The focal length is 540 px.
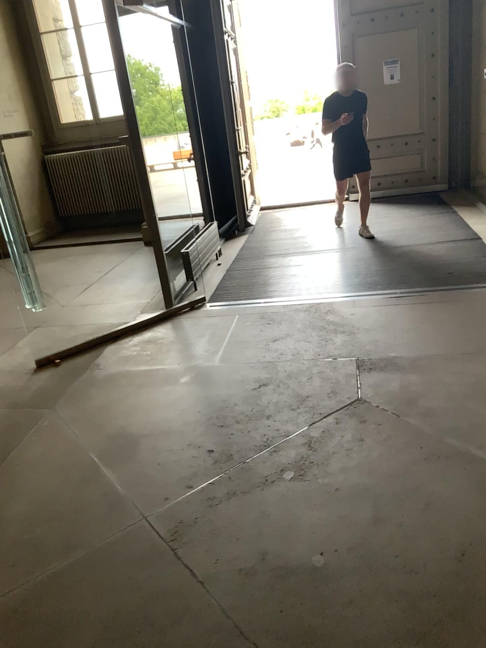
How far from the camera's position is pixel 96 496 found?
239 centimetres

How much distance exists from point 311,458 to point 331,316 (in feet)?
5.43

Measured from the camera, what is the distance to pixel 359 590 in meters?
1.77

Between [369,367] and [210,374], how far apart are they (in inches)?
37.8

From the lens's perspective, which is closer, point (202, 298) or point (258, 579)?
point (258, 579)

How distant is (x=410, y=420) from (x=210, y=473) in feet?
3.26

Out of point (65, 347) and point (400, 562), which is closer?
point (400, 562)

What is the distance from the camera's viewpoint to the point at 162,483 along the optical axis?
7.92 ft

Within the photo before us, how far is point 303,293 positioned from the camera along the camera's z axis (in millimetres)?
4469

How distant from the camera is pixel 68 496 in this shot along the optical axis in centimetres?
241

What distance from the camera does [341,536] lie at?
6.53ft

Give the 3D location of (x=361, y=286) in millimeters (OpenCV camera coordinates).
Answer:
(971, -297, 4461)

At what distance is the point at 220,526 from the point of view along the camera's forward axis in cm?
212

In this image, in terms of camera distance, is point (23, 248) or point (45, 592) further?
point (23, 248)

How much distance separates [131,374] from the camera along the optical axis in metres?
3.48

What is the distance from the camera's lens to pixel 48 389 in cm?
343

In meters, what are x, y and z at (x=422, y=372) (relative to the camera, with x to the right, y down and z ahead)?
(0.99, 0.28, 3.02)

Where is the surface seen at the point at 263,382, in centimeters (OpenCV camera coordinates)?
(11, 35, 316)

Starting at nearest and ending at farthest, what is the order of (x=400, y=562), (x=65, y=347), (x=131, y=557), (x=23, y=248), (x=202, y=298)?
(x=400, y=562) → (x=131, y=557) → (x=23, y=248) → (x=65, y=347) → (x=202, y=298)

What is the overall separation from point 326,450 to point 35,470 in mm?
1403

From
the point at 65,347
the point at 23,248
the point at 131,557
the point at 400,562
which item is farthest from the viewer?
the point at 65,347

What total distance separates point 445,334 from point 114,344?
2298 millimetres

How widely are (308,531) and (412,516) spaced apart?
1.29 feet
